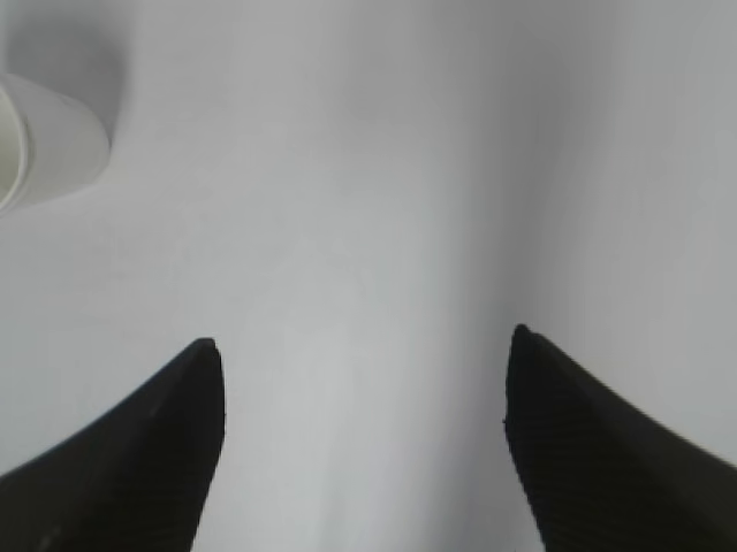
distance camera to the surface at (190,334): 343 mm
the surface at (580,329) z-depth: 335 mm
est. distance the surface at (252,427) to the surface at (502,198): 206 mm
the surface at (580,329)–the surface at (495,69) distance: 158 mm
dist the surface at (242,288) to the surface at (318,338): 55 mm
